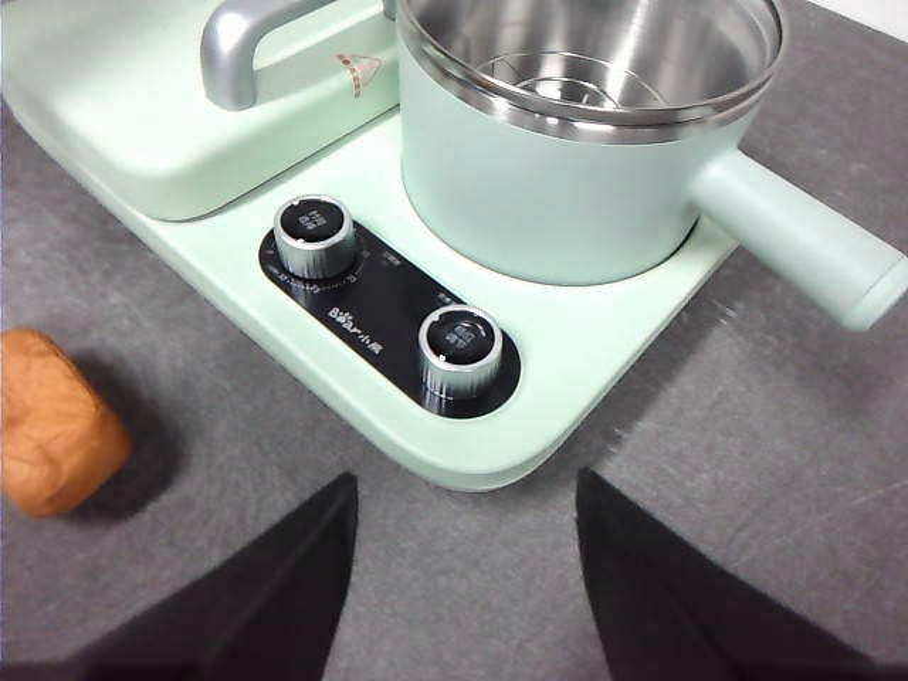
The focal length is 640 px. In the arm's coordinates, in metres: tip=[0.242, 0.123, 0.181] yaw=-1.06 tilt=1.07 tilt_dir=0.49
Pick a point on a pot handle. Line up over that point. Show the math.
Pot handle: at (849, 270)
Going straight down, the gripper lands: below the picture
Error right in the picture ≈ 0.134 m
Error up in the picture ≈ 0.105 m
Picture right, in the arm's axes = (cos(yaw), sin(yaw)) = (cos(-1.06), sin(-1.06)) = (0.489, -0.872)
Picture up, in the arm's axes = (-sin(yaw), cos(yaw)) = (0.872, 0.489)
Move = error right × picture right + error up × picture up = 0.134 × (0.489, -0.872) + 0.105 × (0.872, 0.489) = (0.157, -0.066) m
Goal = tip + move = (0.242, 0.123) + (0.157, -0.066) = (0.399, 0.057) m
Distance to move = √(0.157² + (-0.066)²) = 0.170 m
Lined up already (within 0.02 m)? 0.170 ≥ 0.02, so no
